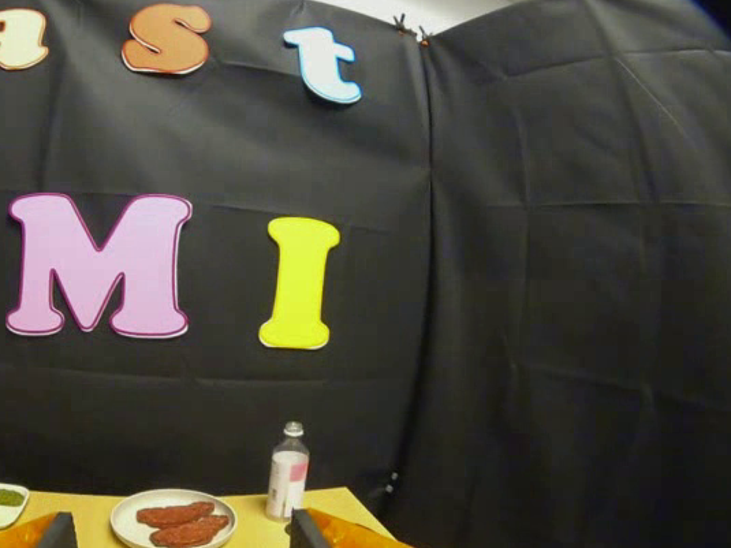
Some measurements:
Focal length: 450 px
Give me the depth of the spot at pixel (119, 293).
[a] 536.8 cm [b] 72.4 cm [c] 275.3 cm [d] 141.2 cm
b
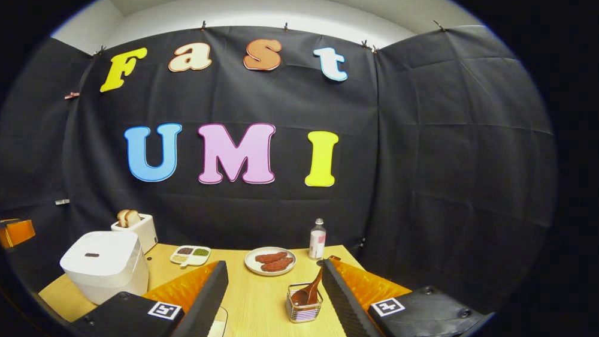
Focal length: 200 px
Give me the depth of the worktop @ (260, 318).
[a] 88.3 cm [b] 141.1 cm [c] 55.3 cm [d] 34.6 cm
d
